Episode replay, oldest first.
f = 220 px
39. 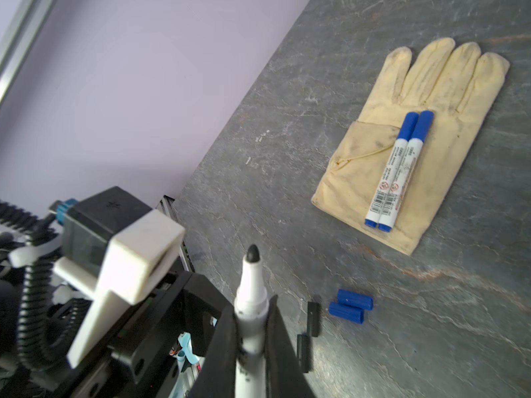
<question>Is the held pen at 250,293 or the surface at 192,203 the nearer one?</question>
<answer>the held pen at 250,293</answer>
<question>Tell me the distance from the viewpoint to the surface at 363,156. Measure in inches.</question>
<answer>12.1 inches</answer>
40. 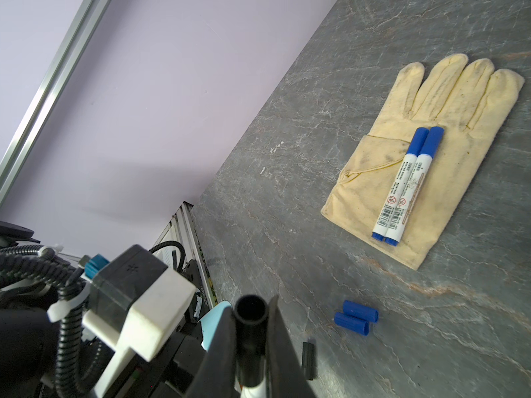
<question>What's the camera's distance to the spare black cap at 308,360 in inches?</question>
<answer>10.8 inches</answer>
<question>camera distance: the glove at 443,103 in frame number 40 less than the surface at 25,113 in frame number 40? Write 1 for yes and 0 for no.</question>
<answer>1</answer>
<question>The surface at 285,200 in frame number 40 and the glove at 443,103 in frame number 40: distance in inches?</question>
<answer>9.6 inches</answer>
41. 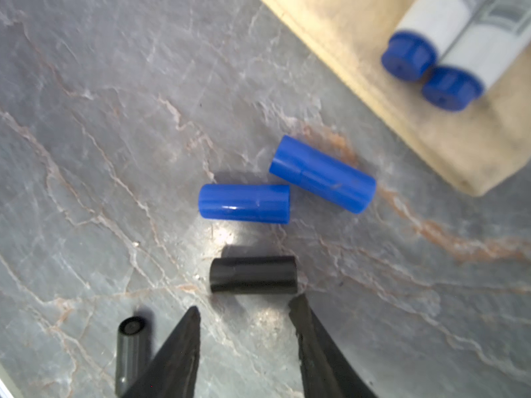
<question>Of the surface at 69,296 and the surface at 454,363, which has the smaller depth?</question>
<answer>the surface at 454,363</answer>
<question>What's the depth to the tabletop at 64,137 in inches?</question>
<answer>4.0 inches</answer>
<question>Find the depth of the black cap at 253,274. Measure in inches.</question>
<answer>3.6 inches</answer>
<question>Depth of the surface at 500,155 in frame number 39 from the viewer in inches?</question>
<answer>9.1 inches</answer>
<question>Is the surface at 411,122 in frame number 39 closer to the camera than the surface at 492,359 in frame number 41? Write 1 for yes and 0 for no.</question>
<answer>0</answer>
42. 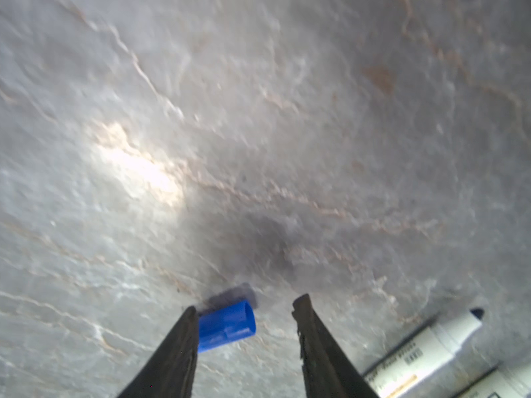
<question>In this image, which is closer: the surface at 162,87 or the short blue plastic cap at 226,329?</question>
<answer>the surface at 162,87</answer>
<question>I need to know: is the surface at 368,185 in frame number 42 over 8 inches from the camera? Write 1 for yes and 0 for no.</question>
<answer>0</answer>
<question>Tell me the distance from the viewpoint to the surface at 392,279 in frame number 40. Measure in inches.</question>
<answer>10.2 inches</answer>
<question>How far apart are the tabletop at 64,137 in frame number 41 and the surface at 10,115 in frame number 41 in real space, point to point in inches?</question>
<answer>1.3 inches</answer>
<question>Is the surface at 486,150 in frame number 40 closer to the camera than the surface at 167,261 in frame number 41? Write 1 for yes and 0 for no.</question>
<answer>0</answer>
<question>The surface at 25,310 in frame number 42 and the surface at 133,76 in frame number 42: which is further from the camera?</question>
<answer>the surface at 25,310 in frame number 42</answer>
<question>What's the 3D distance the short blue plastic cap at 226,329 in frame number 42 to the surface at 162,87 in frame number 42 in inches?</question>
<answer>3.7 inches</answer>
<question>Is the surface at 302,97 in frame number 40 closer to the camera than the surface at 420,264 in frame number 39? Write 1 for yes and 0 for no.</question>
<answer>0</answer>
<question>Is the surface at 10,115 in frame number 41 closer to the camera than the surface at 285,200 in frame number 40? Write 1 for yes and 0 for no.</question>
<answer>1</answer>
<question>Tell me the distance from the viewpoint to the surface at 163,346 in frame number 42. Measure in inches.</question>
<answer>2.6 inches</answer>
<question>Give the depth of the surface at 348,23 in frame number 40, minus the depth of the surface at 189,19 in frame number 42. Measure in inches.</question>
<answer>16.5 inches</answer>
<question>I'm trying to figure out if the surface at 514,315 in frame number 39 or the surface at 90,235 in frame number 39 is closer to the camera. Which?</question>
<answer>the surface at 90,235 in frame number 39</answer>
